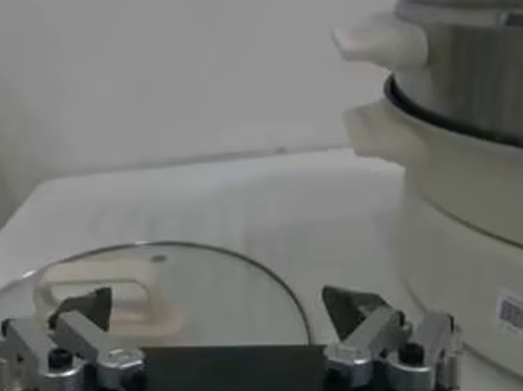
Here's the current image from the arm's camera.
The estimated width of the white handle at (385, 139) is 1.3 inches.
